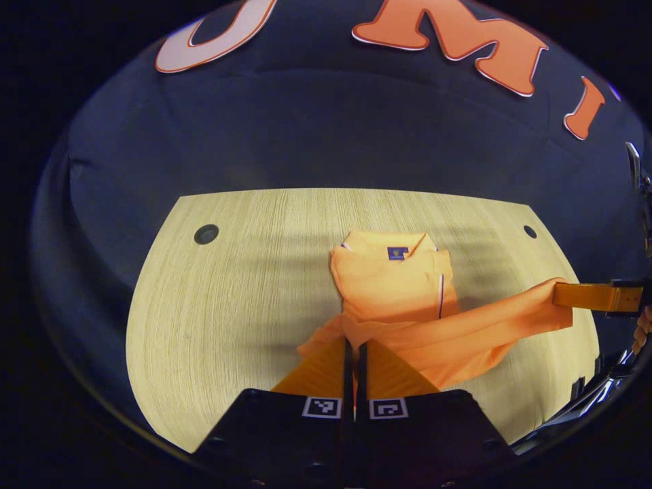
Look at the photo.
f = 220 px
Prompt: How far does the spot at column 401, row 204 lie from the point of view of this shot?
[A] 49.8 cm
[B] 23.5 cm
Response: [A]

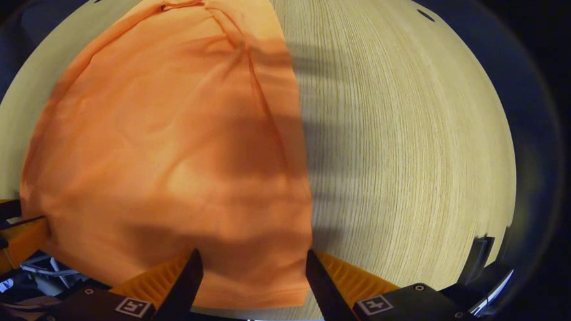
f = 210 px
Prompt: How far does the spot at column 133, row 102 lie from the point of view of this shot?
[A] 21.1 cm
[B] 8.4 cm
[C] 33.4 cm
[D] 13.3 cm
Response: [D]

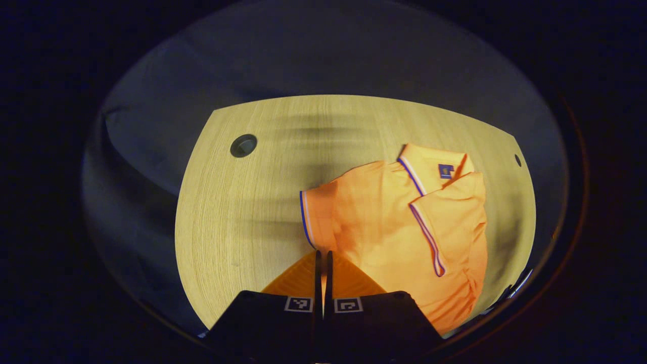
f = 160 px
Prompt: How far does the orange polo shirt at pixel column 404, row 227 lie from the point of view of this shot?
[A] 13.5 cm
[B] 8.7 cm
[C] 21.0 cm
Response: [C]

